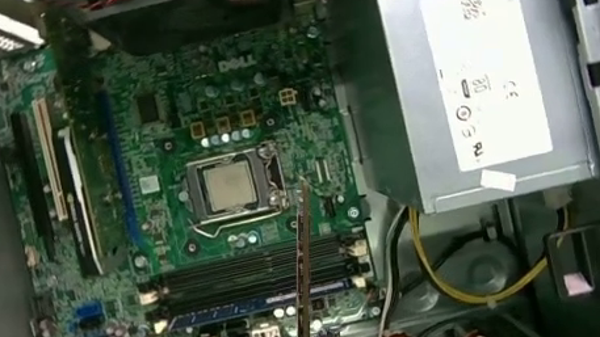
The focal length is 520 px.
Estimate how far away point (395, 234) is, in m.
0.365
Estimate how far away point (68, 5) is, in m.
0.238
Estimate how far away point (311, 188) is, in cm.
37.3
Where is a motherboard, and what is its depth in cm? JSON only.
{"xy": [156, 167], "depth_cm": 37.3}
